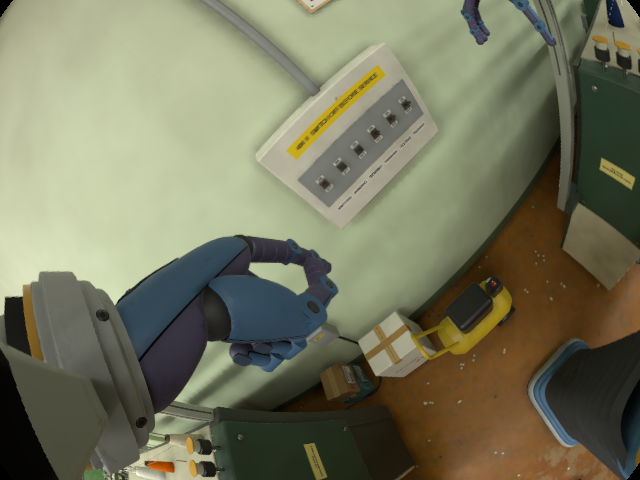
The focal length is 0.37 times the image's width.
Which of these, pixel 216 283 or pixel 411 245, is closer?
pixel 216 283

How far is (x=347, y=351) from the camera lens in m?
1.476

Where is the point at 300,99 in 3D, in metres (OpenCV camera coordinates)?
(-0.056, -0.404, 0.591)

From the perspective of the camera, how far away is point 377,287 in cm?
116.9

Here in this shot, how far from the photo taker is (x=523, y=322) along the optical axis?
993mm

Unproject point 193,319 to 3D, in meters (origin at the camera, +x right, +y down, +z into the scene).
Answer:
(-0.041, 0.026, 0.066)

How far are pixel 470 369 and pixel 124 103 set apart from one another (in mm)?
2015

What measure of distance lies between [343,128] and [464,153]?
66.6 cm

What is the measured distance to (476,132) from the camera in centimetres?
83.6

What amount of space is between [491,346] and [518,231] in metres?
0.827

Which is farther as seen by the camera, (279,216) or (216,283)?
(279,216)

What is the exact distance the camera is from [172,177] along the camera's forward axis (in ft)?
1.928

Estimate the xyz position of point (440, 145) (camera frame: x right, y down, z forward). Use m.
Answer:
(0.492, -0.386, 0.819)

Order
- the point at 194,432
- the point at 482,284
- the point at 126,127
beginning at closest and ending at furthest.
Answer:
1. the point at 126,127
2. the point at 194,432
3. the point at 482,284

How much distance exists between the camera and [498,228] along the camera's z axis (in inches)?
52.34

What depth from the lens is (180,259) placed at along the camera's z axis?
3.42 inches

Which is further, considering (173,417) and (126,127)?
(173,417)

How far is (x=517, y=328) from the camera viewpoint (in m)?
1.005

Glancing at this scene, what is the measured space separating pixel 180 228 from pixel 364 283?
2.760 feet

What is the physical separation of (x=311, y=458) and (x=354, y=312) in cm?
78.1

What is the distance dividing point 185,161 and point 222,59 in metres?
0.309

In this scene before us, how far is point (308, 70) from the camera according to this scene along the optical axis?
1.797 ft

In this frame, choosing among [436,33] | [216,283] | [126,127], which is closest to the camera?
[216,283]
